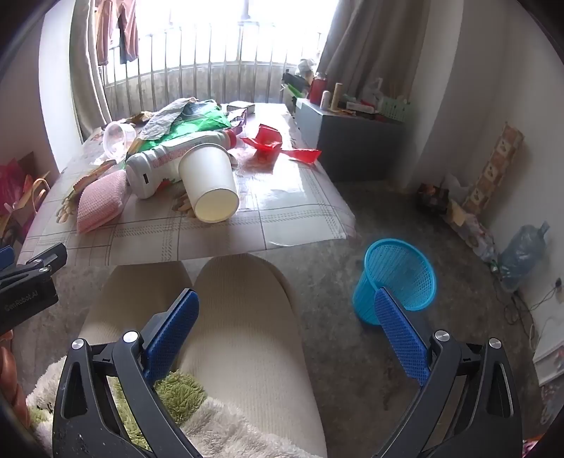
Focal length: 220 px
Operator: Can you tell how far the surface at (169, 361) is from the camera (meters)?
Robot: I'd say 0.066 m.
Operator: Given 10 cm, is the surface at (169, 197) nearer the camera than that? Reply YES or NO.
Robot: NO
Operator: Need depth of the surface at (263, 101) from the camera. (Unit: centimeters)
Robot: 189.4 cm or so.
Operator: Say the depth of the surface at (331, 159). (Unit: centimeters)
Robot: 106.3 cm or so.
